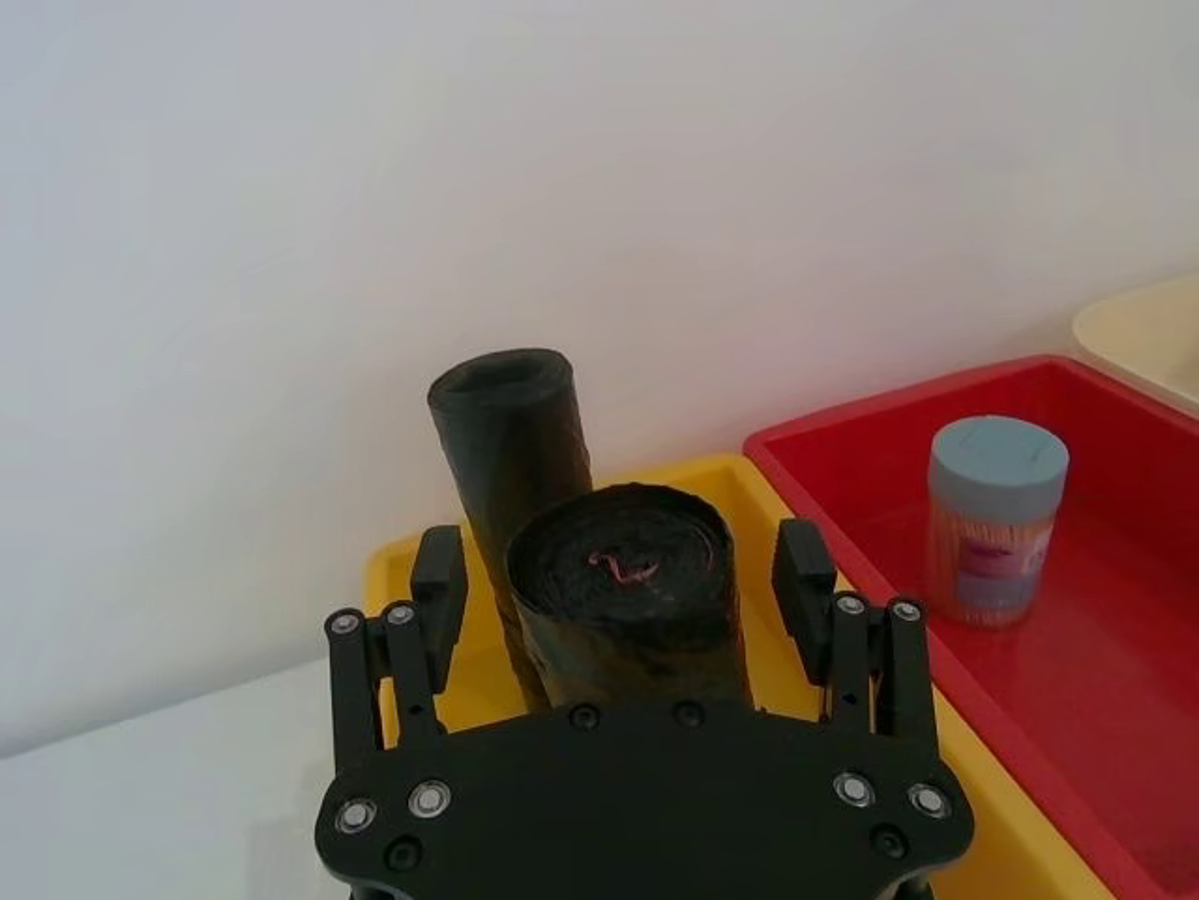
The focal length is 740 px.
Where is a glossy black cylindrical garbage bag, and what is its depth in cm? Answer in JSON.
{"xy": [622, 576], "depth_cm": 15.3}
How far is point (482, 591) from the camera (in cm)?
33.8
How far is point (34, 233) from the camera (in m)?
0.247
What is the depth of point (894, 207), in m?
0.358
